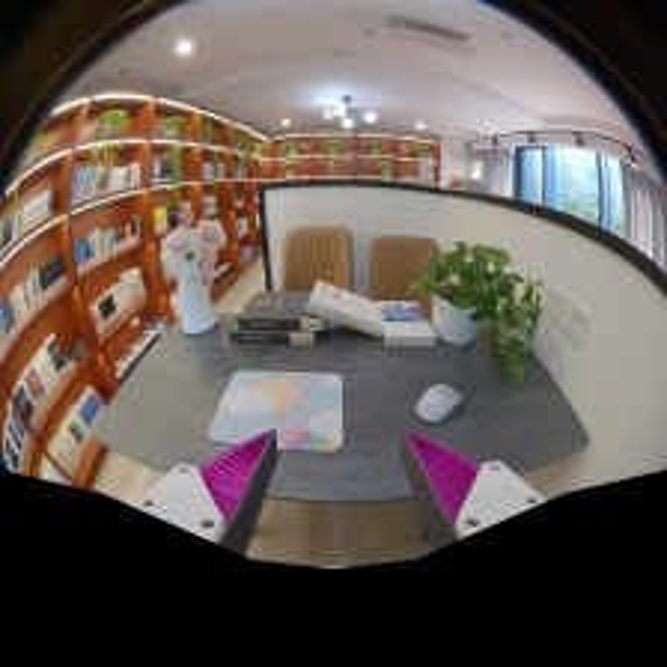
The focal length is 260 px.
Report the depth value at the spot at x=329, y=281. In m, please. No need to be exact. The spot at x=329, y=281 sits about 1.56 meters away.
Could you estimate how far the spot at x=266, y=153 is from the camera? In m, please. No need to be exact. Maybe 3.75 meters.
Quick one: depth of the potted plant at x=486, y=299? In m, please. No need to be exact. Approximately 0.53 meters.
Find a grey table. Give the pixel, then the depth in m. x=180, y=403, 0.49 meters
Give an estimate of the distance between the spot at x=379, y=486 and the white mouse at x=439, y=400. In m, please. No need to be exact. Looks like 0.20 meters.
